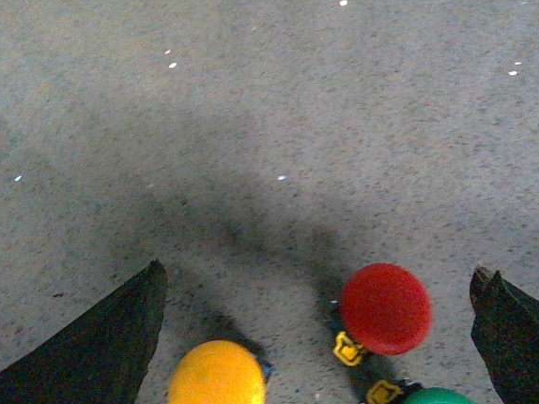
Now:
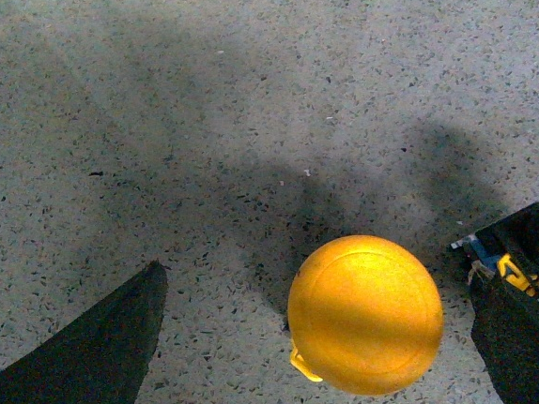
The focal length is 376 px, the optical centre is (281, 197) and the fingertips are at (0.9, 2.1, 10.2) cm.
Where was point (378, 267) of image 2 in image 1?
[219, 367]
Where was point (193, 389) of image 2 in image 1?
out of view
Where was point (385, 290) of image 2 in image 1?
[221, 384]
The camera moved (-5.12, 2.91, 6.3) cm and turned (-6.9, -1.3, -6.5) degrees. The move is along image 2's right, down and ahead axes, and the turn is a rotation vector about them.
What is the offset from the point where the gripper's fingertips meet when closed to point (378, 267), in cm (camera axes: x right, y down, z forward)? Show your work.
Same point in image 1: (219, 367)
Lens distortion: small
Corrected for the turn = (219, 367) rotated by (6.9, 1.3, 6.5) degrees = (215, 307)
Shift in x = 215 - 378 = -163 px
Pixels from centre = 215 - 281 = -66 px
Depth = (focal length * move right - pixels from centre * move ahead) / shift = (376 * (-5.12) - (-66) * 6.3) / (-163) = (-1925.12 - (-415.8)) / (-163) = -1509.32 / (-163) = 9.3 cm
Right of the camera = (x - centre x) * depth / focal length = (378 - 281) * 9.3 / 376 = 2.4 cm
Down from the camera = (y - centre y) * depth / focal length = (267 - 197) * 9.3 / 376 = 1.7 cm
Offset = (right, down, depth) - fingertips = (2.4, 1.7, 9.3) - (0.9, 2.1, 10.2) = (1.5, -0.4, -0.9) cm
Between the fingers? yes
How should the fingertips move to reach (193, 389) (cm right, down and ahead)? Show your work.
Same point in image 1: out of view, so can't triangulate
Depth ~ 14.8 cm
Right of the camera = (x - centre x) * depth / focal length = (193 - 281) * 14.8 / 376 = -3.5 cm
Down from the camera = (y - centre y) * depth / focal length = (389 - 197) * 14.8 / 376 = 7.6 cm
Offset = (right, down, depth) - fingertips = (-3.5, 7.6, 14.8) - (0.9, 2.1, 10.2) = (-4.4, 5.5, 4.6) cm
Between the fingers? no
